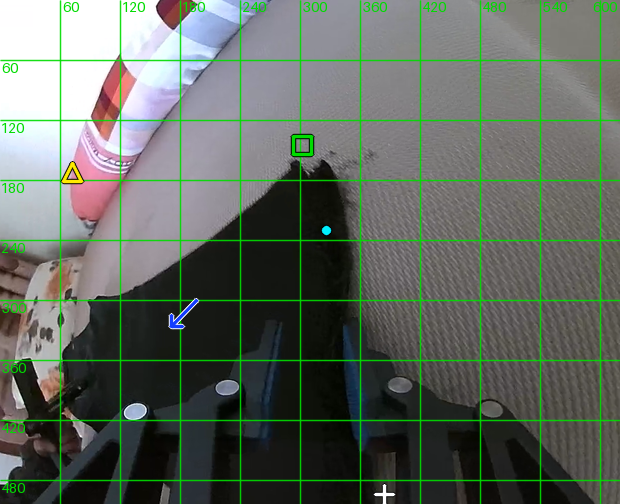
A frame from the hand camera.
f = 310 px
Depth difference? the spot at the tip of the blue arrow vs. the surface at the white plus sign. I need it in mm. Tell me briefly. Around 140 millimeters, I think.
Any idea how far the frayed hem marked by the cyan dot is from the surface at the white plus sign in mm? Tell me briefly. Looks like 118 millimeters.
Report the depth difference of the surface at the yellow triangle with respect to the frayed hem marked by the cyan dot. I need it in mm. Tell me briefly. Just about 459 millimeters.
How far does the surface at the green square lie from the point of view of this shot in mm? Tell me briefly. Roughly 180 millimeters from the viewpoint.
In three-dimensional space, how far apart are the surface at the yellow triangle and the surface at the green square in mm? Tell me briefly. Roughly 756 millimeters.
